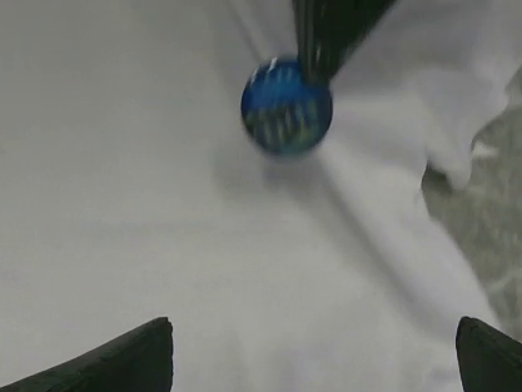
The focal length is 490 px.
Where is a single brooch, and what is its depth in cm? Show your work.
Location: (286, 107)
Edges: (250, 77), (319, 141)
Apparent size = sqrt((319 - 250)**2 + (141 - 77)**2) = 94 px
Real size ~ 4.1 cm
Distance = focal length * real size / apparent size = 490 * 4.1 / 94 = 21.4 cm
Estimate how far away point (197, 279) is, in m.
0.263
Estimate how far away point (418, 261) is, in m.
0.315
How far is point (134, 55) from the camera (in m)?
0.250
